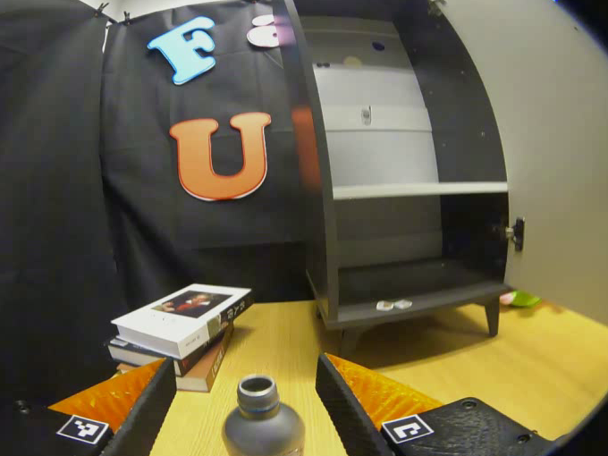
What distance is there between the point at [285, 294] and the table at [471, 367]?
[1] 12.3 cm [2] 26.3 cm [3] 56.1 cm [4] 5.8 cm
[3] 56.1 cm

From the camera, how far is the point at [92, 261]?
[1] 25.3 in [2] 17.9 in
[1] 25.3 in

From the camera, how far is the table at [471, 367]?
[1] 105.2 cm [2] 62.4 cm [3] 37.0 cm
[3] 37.0 cm

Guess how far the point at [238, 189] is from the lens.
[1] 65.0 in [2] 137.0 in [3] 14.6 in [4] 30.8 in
[4] 30.8 in

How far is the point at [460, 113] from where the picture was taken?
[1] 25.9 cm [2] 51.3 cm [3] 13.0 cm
[2] 51.3 cm

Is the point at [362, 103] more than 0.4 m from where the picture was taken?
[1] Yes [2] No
[1] Yes

